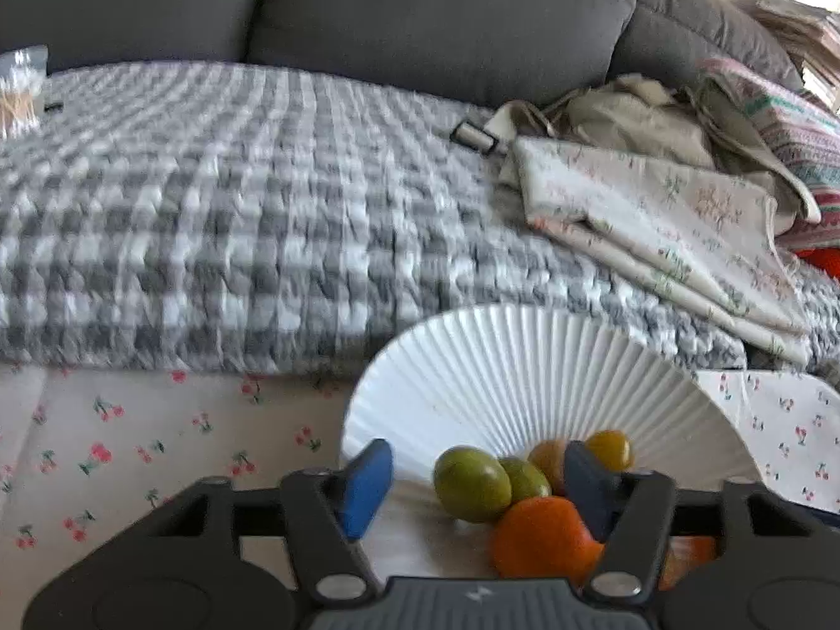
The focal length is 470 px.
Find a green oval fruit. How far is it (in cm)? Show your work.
Pixel: (472, 485)
Endpoints: (433, 484), (510, 484)
Size in the image = 510 - 433 = 77 px
Actual size ≈ 2.9 cm
Distance = focal length * actual size / size in the image = 470 * 2.9 / 77 = 17.7 cm
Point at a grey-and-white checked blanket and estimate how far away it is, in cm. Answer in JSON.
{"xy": [200, 216], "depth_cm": 21.7}
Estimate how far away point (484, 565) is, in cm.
16.7
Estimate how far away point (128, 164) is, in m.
0.22
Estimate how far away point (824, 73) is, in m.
0.79
